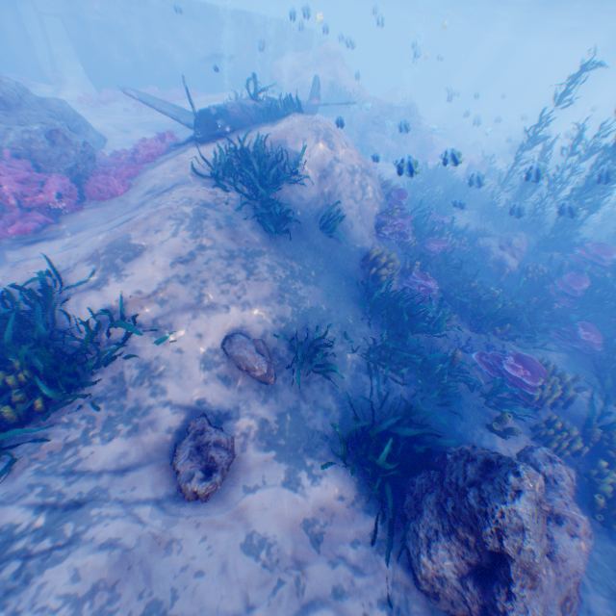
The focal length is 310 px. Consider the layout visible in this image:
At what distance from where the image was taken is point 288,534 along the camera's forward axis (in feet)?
14.8

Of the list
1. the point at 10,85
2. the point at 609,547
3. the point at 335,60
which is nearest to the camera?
the point at 609,547

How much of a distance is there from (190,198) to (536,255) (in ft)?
45.9

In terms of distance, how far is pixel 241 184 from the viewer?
8.91m

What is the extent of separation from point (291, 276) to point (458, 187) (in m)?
15.0

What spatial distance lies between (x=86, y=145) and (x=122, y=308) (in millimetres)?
7672

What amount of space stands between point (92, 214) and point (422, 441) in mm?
10633

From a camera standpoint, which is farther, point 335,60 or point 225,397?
point 335,60

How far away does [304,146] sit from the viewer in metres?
9.03

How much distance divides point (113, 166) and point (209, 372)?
11015mm

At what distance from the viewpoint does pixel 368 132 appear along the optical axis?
2300cm

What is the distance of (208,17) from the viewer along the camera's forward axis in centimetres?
2588

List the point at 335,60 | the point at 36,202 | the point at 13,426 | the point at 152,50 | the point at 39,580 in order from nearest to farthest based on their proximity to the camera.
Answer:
the point at 39,580 < the point at 13,426 < the point at 36,202 < the point at 152,50 < the point at 335,60

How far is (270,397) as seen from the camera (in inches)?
249

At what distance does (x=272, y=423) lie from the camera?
6027 mm

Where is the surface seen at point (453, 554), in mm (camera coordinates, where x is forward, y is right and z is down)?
(4129, 1955, 3310)

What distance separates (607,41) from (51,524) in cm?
6694

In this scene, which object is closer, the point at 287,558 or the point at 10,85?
the point at 287,558

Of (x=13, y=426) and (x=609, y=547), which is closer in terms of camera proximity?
(x=13, y=426)

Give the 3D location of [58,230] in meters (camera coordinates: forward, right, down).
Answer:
(8.68, -7.04, -2.18)

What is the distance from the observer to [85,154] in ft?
33.0

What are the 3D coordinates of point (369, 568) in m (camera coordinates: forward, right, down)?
(4.47, 0.89, 3.78)

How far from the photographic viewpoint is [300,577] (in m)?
4.10
